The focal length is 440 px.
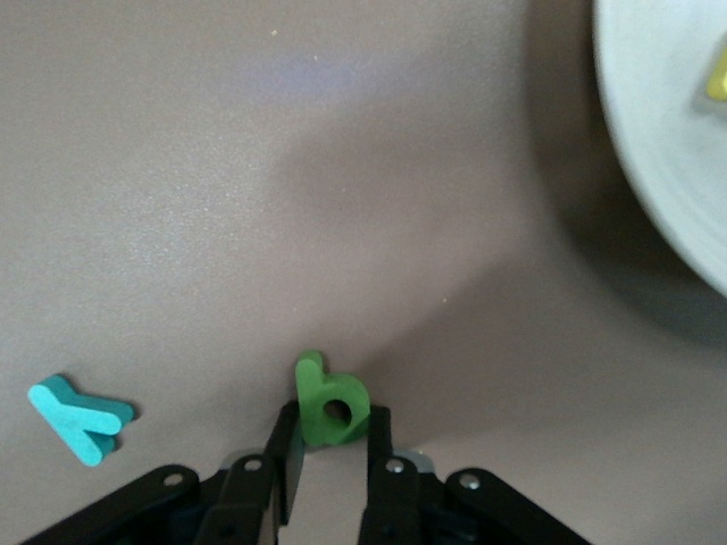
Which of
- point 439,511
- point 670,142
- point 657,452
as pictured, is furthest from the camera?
point 657,452

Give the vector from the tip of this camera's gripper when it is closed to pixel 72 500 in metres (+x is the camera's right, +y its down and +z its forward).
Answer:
(-0.101, 0.027, 0.002)

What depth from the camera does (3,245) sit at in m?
0.146

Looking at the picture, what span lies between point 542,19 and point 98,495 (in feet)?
0.736

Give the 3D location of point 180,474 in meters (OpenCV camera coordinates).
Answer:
(-0.048, 0.052, 0.112)

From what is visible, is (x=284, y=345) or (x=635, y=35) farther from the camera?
(x=284, y=345)

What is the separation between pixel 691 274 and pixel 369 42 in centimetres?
12.7

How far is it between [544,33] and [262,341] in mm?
131

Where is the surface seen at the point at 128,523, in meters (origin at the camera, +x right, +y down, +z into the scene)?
(-0.052, 0.055, 0.095)

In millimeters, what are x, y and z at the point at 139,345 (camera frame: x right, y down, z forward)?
(-79, 25, 152)

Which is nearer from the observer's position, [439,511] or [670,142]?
[439,511]

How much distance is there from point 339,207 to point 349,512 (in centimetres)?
11.4

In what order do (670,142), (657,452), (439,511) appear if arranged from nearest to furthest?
(439,511), (670,142), (657,452)

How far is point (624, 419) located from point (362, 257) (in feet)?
0.359

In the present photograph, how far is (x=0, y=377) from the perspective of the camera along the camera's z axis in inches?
6.13

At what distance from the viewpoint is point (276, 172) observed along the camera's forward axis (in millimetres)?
139

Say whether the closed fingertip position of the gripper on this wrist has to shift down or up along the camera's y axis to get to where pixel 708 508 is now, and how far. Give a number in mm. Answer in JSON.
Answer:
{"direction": "down", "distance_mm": 27}

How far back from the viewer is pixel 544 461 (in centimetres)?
15.9

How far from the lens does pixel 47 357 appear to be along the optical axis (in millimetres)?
154

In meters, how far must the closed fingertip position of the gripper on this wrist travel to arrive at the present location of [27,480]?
0.118

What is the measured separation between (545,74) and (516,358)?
91 millimetres

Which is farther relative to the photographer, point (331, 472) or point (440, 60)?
point (331, 472)

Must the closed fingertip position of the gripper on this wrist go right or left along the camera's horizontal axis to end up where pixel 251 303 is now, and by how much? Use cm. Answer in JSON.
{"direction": "left", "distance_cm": 2.8}

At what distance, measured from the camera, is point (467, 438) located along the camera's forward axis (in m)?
0.158

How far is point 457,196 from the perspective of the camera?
140mm

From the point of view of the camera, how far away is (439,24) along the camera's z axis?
5.08 inches

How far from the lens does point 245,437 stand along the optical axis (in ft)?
0.522
